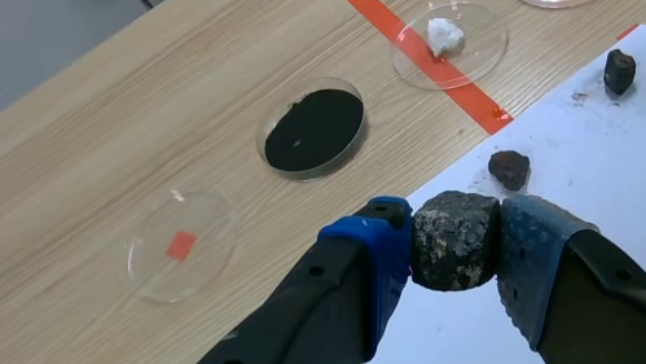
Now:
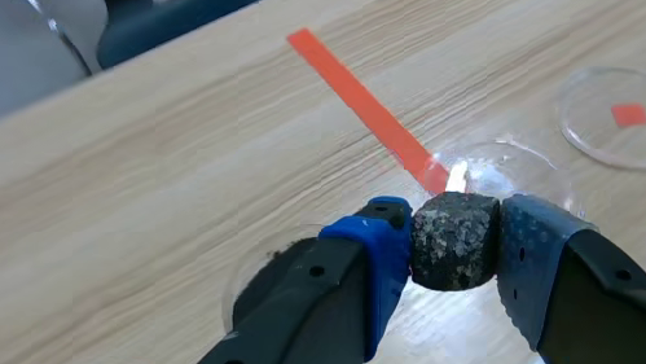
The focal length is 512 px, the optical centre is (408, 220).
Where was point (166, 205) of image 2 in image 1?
[214, 85]
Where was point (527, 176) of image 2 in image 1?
[474, 25]
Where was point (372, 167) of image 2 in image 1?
[359, 37]
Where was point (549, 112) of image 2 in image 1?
out of view
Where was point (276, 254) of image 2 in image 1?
[294, 105]
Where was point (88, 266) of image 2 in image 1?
[165, 131]
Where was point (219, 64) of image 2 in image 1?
out of view
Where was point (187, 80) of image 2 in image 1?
out of view
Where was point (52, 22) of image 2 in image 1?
out of view
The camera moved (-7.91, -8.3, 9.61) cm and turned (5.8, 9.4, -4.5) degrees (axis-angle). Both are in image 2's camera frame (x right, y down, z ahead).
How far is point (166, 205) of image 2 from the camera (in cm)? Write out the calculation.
Match in image 1: (214, 85)
Lens distortion: small
With the camera's turn undone = (214, 85) rotated by (-5.8, -9.4, 4.5) degrees = (127, 112)
Shift in y = 112 - 205 = -93 px
Pixels from centre = 112 - 220 = -108 px
Depth = (focal length × move down - pixels from centre × move ahead) / shift = (512 × (-8.3) - (-108) × 9.61) / (-93) = (-4249.6 - (-1037.88)) / (-93) = -3211.72 / (-93) = 34.5 cm
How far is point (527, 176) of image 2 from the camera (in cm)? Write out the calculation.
Match in image 1: (474, 25)
Lens distortion: small
With the camera's turn undone = (474, 25) rotated by (-5.8, -9.4, 4.5) degrees = (401, 86)
Shift in x = 401 - 527 = -126 px
Pixels from centre = 401 - 408 = -7 px
Depth = (focal length × move right - pixels from centre × move ahead) / shift = (512 × (-7.91) - (-7) × 9.61) / (-126) = (-4049.92 - (-67.27)) / (-126) = -3982.65 / (-126) = 31.6 cm
